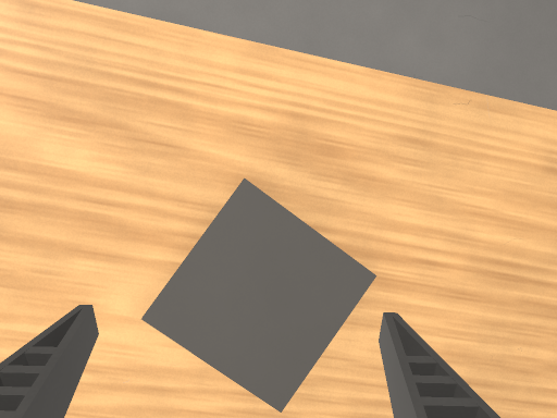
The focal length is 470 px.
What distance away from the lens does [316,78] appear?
227mm

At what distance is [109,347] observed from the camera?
0.217 metres

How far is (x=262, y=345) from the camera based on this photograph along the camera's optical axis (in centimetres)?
22.2

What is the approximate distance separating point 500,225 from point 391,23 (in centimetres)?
11.7

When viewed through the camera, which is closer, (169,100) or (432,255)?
(169,100)

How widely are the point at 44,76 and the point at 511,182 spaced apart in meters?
0.233

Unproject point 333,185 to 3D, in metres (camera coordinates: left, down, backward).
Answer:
(-0.027, -0.011, -0.230)

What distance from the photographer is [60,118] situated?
0.211 metres

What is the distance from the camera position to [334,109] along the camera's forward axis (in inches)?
9.01

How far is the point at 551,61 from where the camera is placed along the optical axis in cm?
24.6

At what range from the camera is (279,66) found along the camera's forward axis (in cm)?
22.5

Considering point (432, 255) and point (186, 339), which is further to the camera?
point (432, 255)

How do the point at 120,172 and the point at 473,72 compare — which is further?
the point at 473,72

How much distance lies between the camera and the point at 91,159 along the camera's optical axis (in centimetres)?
21.4

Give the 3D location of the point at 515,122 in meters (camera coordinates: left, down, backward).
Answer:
(-0.122, -0.045, -0.242)

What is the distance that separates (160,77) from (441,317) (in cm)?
18.1

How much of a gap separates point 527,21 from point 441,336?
0.169m
